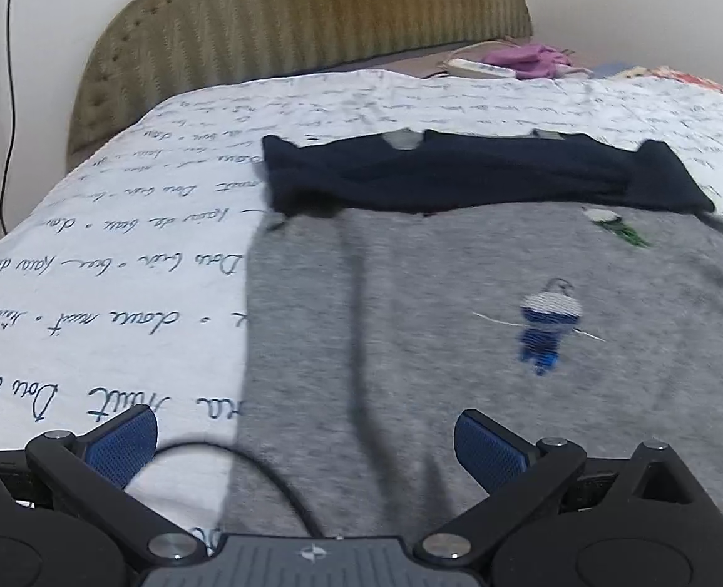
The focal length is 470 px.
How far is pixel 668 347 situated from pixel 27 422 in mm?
345

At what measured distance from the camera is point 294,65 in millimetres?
1126

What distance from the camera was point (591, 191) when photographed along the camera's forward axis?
37.4 cm

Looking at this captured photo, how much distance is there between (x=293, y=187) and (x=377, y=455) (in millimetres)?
238

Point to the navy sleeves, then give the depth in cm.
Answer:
(474,176), 38.5 cm

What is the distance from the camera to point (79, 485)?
6.7 cm

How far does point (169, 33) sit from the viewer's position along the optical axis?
85.0cm

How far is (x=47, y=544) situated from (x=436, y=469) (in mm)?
147

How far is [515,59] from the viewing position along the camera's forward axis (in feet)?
3.510

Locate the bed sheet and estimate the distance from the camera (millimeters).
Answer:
(79, 320), 261 millimeters

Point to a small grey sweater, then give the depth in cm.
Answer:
(417, 332), 24.1 cm

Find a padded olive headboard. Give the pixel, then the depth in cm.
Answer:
[317,7], 110.1 cm

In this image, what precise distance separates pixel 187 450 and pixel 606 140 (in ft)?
1.911

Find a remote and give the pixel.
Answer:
[479, 70]

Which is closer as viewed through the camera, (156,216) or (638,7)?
(156,216)

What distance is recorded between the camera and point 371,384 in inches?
7.95

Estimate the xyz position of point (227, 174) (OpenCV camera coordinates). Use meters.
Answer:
(-0.134, -0.122, 0.451)

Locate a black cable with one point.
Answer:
(255, 464)

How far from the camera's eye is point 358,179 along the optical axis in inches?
15.59

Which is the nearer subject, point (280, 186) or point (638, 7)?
point (280, 186)

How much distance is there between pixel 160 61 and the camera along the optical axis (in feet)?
2.833

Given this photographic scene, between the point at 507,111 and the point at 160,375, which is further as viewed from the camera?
the point at 507,111

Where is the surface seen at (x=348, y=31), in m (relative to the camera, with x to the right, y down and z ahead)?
(-0.021, -0.760, 1.210)
